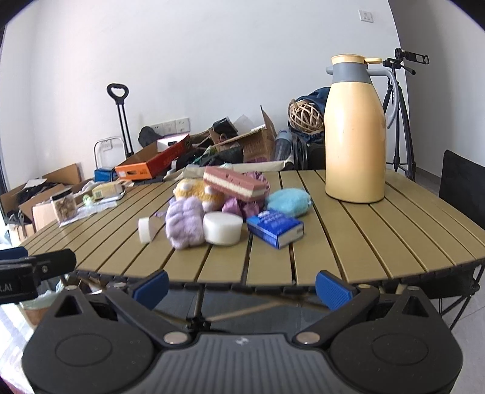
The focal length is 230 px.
the jar at (63, 201) depth value: 54.2 centimeters
length estimate for the blue tissue pack at (276, 229): 7.9 centimeters
viewer distance to the lilac fluffy cloth at (184, 229): 32.5 centimeters
